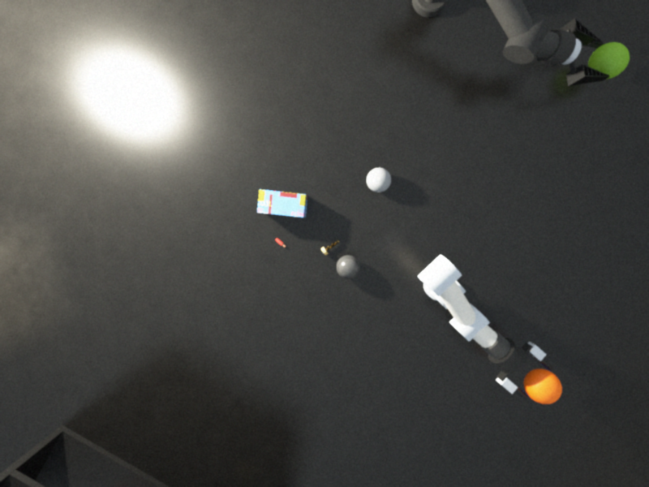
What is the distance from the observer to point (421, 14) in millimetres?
984

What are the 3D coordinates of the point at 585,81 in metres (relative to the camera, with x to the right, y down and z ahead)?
(0.633, -0.393, 0.881)

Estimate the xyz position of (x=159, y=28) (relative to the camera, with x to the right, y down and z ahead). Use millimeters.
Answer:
(-463, -604, 1017)

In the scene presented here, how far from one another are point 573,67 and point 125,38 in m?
1.175

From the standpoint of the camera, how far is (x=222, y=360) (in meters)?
1.099

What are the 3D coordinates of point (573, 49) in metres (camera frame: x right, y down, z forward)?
(0.571, -0.445, 0.831)

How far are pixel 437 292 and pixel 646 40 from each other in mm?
936

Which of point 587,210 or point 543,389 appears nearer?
point 543,389

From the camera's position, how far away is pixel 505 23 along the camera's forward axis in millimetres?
794

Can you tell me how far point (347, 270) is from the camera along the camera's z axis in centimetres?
99.7

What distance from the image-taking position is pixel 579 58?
992mm

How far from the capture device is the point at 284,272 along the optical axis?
106.9cm

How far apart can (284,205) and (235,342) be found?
1.466ft

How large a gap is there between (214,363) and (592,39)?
133.6 cm

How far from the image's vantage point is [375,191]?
1001mm

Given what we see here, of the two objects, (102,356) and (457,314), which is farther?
(102,356)

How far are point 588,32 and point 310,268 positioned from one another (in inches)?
36.35

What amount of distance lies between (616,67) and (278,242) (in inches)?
37.78

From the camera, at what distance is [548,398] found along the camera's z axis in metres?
0.886

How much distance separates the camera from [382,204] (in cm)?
104.3

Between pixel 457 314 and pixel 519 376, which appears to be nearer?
pixel 457 314
